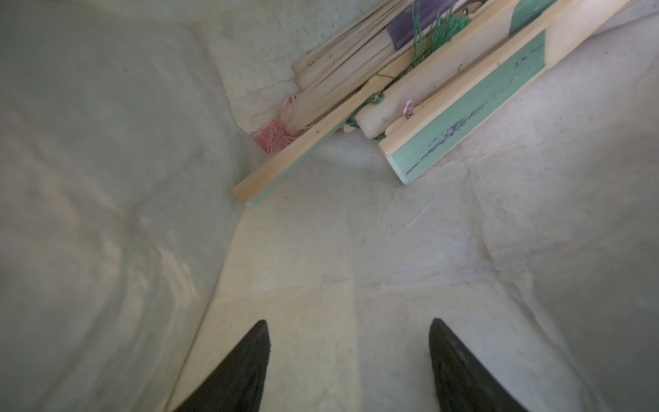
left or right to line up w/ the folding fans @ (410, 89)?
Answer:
right
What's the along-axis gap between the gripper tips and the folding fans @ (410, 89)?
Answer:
4.2in
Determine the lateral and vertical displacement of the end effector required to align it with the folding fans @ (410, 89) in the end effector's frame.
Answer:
right by 1.8in and up by 3.2in
